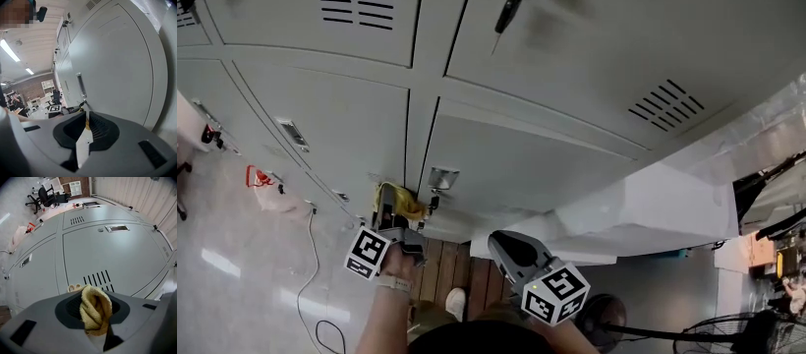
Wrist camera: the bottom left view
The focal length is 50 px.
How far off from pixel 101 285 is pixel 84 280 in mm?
40

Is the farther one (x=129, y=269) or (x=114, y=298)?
(x=129, y=269)

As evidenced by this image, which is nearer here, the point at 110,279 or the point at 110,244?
the point at 110,279

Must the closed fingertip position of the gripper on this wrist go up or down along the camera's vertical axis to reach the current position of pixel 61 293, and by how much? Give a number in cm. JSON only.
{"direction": "down", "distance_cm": 1.9}

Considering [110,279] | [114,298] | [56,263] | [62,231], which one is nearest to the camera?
[114,298]

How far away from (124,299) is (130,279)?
7.6 centimetres

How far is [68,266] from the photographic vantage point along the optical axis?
0.134 meters

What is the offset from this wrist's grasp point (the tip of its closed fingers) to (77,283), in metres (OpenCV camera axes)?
(-0.039, -0.010, 0.009)

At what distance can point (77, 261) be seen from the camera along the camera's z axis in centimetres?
13.5

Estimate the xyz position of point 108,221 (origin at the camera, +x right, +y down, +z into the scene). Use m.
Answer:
(0.086, -0.195, 0.180)

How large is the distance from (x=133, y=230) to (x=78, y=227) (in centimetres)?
23.6

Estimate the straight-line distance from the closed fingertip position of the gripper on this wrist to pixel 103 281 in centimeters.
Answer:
2.6

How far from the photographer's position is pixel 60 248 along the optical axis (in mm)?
155

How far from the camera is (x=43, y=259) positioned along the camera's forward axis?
151 mm

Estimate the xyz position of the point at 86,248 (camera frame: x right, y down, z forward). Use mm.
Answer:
(-6, -49, 145)

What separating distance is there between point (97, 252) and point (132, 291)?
0.139 meters

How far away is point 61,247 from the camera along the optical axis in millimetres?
156

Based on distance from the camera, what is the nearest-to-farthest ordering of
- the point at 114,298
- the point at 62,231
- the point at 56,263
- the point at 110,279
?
1. the point at 114,298
2. the point at 110,279
3. the point at 56,263
4. the point at 62,231

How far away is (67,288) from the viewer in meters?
0.118

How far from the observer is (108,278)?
4.54 inches

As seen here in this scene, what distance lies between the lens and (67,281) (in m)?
0.123

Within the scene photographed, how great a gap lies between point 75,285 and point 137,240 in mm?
259

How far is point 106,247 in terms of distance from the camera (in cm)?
14.1

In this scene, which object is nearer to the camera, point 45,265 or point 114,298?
point 114,298

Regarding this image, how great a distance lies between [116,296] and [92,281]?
0.061 metres

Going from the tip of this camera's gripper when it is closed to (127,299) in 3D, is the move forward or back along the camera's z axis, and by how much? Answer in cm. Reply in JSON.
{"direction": "back", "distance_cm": 5.5}

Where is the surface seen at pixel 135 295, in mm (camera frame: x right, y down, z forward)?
(117, 77, 93)
